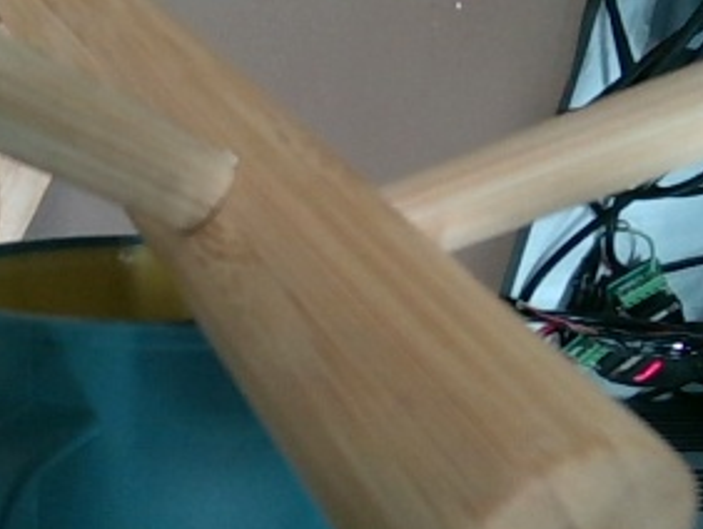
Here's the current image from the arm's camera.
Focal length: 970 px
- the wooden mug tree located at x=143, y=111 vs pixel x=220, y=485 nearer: The wooden mug tree located at x=143, y=111.
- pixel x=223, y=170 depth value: 101 millimetres.
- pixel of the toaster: Can't see any toaster.
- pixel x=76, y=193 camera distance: 359 millimetres.
